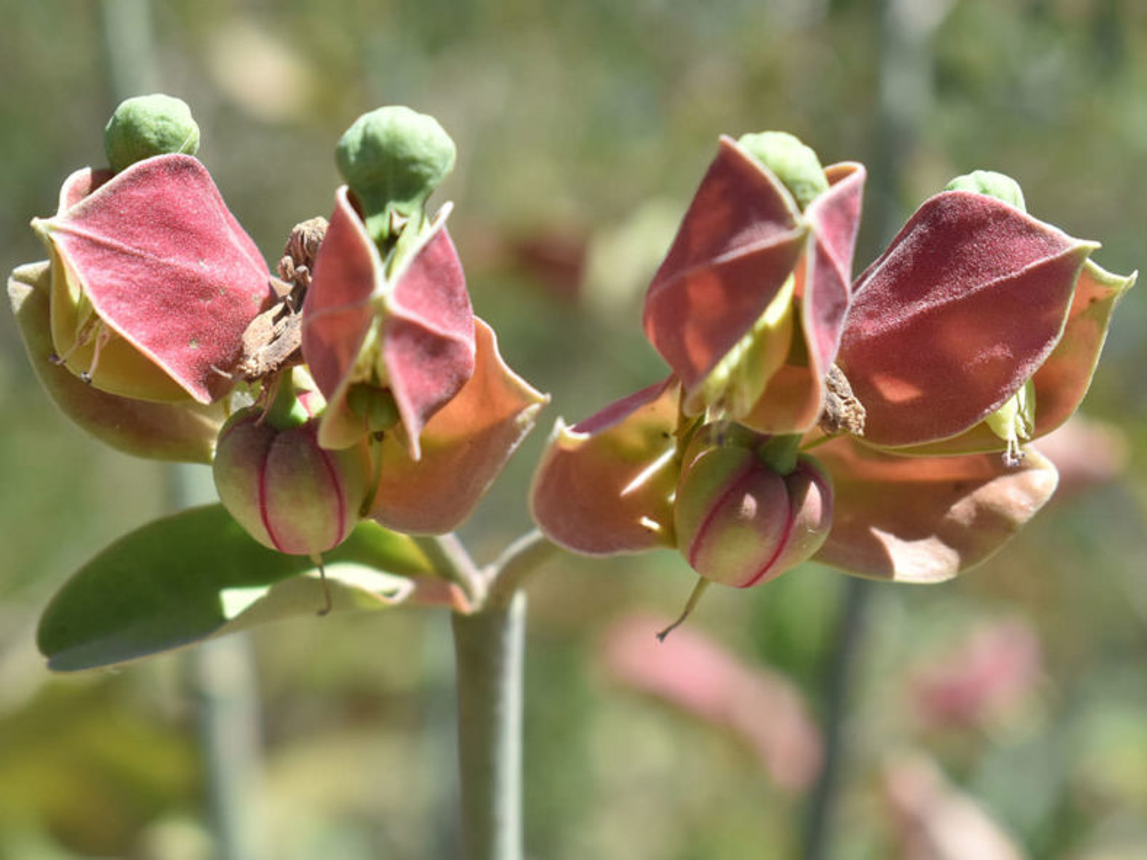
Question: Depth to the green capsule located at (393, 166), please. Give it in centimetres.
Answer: about 14.4 cm

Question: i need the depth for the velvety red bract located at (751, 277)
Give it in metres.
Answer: about 0.135 m

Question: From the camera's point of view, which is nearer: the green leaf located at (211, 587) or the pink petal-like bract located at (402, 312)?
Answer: the pink petal-like bract

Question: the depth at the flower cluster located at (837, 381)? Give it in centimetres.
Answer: about 14.3 cm

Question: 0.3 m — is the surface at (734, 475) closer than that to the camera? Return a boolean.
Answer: true

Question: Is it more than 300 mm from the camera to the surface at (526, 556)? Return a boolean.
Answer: false

